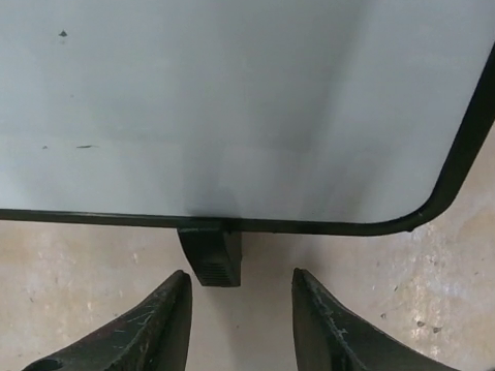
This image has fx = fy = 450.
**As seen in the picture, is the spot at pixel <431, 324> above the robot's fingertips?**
No.

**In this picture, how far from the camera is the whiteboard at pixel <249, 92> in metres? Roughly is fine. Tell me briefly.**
Roughly 0.09 m.

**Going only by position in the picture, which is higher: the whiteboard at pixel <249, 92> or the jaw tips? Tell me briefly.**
In the picture, the whiteboard at pixel <249, 92> appears higher than the jaw tips.

